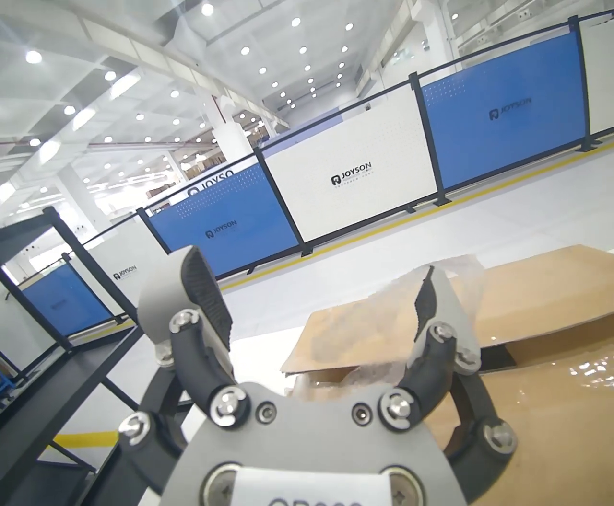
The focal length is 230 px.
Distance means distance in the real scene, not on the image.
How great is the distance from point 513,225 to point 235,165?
234.4cm

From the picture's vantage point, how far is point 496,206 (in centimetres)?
181.1

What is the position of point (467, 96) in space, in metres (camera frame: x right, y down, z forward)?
(1.341, -1.370, 1.886)

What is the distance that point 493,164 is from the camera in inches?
83.08

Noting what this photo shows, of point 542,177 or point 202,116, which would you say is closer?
point 542,177

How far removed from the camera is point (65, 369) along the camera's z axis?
58.5cm

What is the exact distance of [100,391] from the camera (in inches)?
67.94

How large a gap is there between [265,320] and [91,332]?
10.263 feet

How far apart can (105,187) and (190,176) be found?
6.525 feet

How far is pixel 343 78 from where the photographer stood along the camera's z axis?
18.734 ft

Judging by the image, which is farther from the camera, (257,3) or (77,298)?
(257,3)

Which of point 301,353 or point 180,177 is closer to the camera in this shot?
point 301,353

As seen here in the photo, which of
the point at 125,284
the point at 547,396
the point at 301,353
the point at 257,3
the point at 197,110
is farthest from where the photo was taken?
the point at 197,110

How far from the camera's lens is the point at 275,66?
5.30 metres

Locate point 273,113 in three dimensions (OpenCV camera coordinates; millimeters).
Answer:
(-1046, -3676, 5897)

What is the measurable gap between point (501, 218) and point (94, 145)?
23.024 ft

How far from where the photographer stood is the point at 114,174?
5302 millimetres

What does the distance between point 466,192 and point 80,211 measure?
259.21 inches

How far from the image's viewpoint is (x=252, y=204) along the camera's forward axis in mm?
2368

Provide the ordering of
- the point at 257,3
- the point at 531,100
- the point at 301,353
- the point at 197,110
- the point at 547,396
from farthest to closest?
the point at 197,110 > the point at 257,3 > the point at 531,100 > the point at 301,353 > the point at 547,396

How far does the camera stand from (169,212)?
2.42m

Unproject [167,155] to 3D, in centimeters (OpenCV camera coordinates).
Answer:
(-364.2, -246.8, 556.9)

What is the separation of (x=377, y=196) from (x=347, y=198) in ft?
0.98
